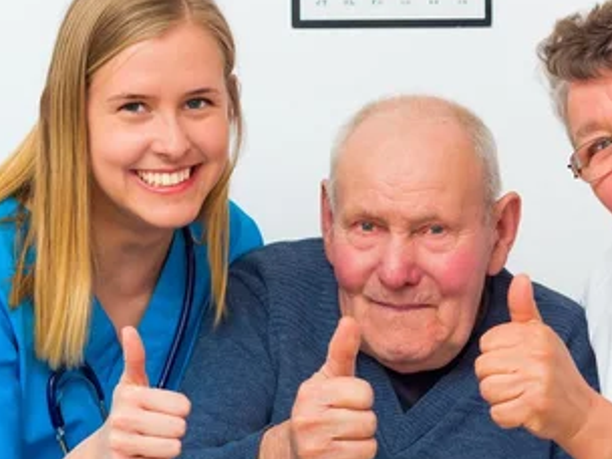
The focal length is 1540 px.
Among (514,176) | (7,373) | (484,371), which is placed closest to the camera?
(484,371)

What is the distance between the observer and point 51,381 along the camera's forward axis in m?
1.90

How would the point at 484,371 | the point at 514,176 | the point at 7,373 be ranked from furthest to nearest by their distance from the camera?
the point at 514,176
the point at 7,373
the point at 484,371

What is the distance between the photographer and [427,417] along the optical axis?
1.93m

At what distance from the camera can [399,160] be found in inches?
74.6

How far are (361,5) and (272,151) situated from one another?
0.98 feet

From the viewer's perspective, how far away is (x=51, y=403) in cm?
190

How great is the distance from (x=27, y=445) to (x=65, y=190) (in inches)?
12.5

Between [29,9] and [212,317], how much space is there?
0.91m

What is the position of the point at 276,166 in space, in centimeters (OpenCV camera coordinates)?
(-5, -11, 268)

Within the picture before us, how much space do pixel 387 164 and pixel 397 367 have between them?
27cm

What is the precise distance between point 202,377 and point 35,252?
0.26 meters

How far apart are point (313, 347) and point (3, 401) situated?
397mm

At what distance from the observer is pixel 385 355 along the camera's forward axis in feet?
6.34

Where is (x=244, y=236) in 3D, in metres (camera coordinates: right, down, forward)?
(-0.09, 0.01, 2.22)

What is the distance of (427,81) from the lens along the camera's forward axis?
8.73 ft

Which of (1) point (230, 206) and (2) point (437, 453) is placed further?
(1) point (230, 206)

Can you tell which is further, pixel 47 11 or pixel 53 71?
pixel 47 11

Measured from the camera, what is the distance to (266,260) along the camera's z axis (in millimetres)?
2073

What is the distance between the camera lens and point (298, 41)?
8.76ft

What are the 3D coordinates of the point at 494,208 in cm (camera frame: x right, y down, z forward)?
(24, -3, 197)

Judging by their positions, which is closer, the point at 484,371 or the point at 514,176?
the point at 484,371

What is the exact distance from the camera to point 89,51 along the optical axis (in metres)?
1.89
